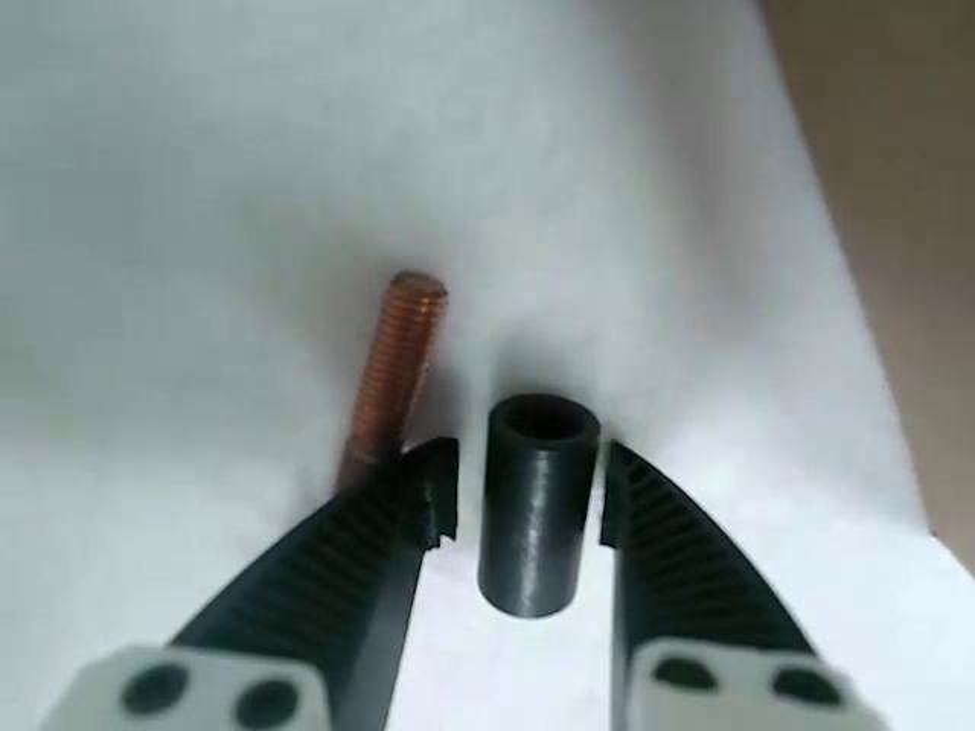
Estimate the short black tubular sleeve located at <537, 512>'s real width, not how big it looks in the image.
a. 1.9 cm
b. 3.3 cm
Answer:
a.
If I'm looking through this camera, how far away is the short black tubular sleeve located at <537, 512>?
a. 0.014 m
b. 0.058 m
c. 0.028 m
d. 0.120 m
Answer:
d.
